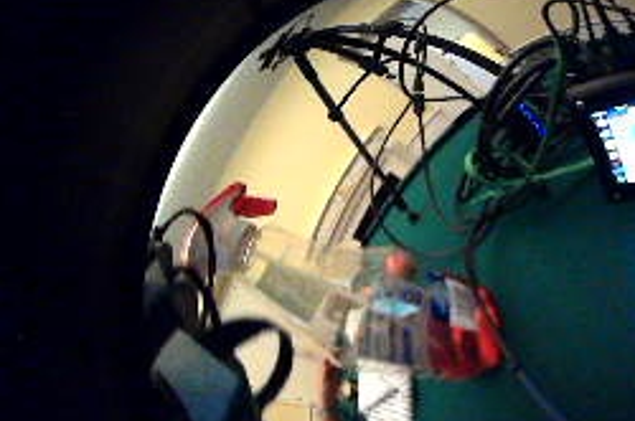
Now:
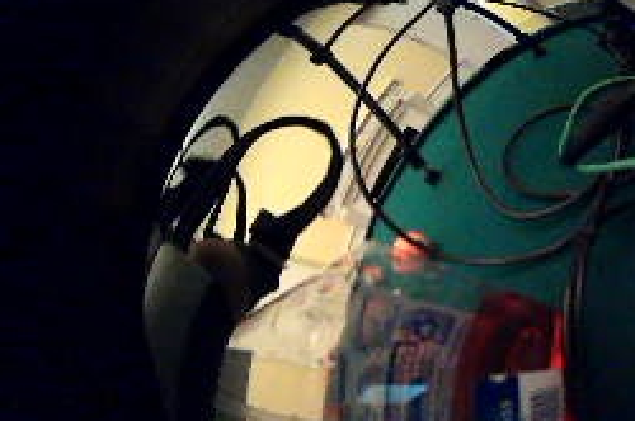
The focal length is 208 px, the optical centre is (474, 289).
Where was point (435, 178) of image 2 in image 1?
[415, 219]
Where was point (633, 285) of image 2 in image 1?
[509, 246]
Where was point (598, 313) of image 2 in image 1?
[494, 264]
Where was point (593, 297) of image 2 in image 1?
[492, 258]
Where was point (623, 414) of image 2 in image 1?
[512, 306]
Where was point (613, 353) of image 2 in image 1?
[502, 279]
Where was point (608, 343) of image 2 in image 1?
[500, 275]
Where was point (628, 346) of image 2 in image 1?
[508, 272]
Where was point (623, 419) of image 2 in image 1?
[513, 309]
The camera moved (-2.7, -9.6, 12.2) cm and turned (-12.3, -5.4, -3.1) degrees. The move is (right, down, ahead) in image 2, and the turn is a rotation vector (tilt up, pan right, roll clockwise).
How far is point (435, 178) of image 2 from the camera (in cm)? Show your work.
In image 1: (415, 219)
Lens distortion: too large to triangulate
Estimated depth: about 40.2 cm
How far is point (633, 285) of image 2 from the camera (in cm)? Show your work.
In image 1: (509, 246)
Lens distortion: too large to triangulate
Estimated depth: about 10.0 cm
